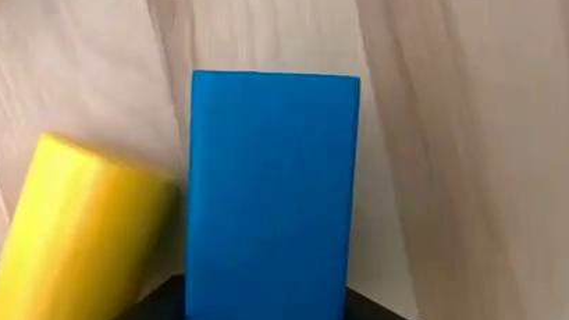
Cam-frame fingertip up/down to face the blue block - up
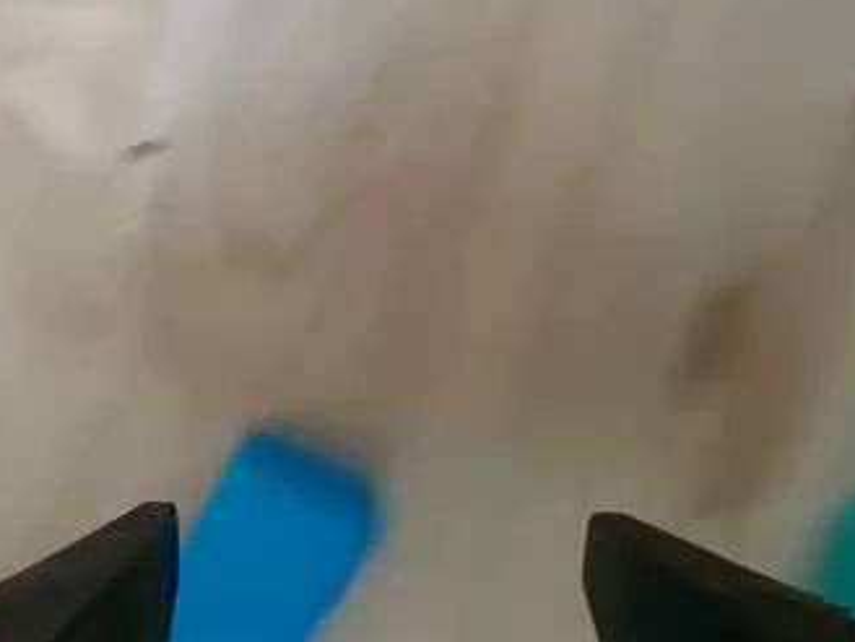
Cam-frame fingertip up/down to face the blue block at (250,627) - down
